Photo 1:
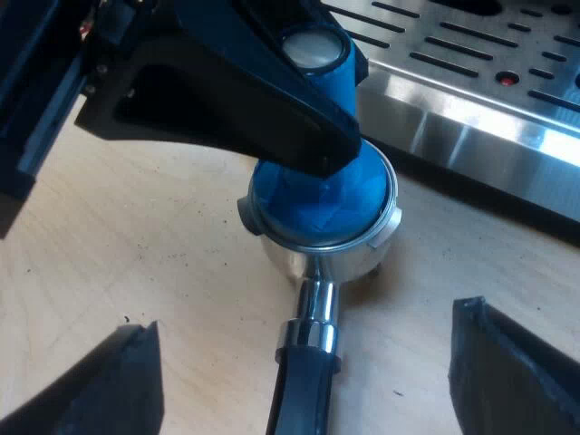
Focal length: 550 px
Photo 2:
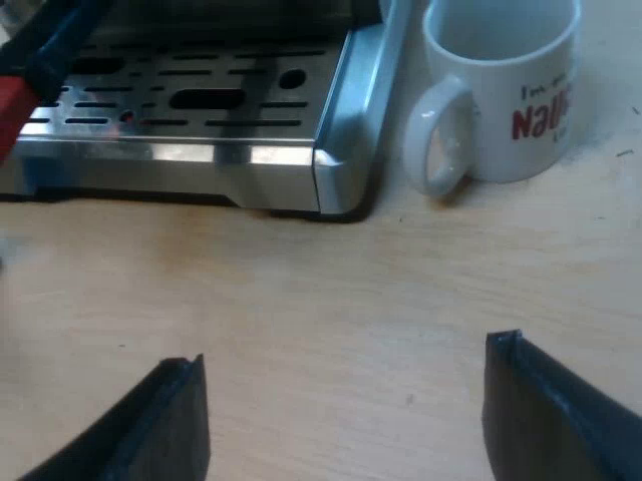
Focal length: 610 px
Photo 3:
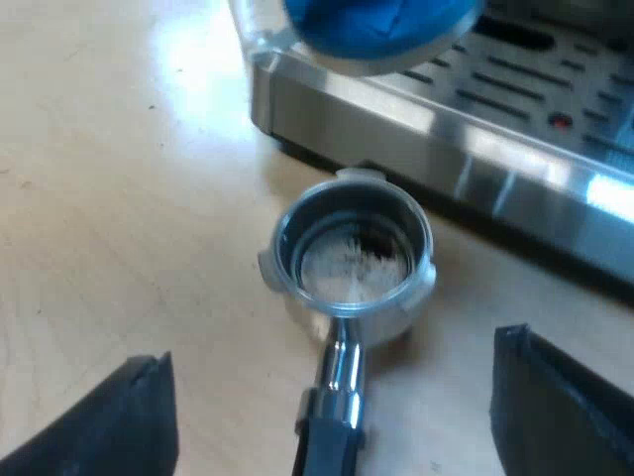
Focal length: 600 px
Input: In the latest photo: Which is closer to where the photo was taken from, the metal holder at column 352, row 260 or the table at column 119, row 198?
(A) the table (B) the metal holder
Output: B
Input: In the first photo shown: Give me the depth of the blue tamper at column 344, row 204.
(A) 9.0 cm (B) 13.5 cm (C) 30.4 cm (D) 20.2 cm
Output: D
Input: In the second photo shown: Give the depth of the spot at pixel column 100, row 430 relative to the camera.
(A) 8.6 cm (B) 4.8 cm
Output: A
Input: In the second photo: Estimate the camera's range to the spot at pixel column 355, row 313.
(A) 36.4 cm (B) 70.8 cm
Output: A
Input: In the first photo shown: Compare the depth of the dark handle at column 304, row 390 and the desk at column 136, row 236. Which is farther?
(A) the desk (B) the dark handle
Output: A
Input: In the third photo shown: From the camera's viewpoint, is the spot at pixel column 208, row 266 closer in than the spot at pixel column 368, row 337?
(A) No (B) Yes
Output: A
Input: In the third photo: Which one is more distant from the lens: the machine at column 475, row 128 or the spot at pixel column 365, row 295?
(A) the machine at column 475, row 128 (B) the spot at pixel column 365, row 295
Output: A
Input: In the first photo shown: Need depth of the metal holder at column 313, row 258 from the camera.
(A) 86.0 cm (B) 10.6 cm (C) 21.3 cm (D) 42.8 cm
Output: C
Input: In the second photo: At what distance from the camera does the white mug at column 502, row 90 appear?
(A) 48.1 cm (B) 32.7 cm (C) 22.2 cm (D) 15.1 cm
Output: B
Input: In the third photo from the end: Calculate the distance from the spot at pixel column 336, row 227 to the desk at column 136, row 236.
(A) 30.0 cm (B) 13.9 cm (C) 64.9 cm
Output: B
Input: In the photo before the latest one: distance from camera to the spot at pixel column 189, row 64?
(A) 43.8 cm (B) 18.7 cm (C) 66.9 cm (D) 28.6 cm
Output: A
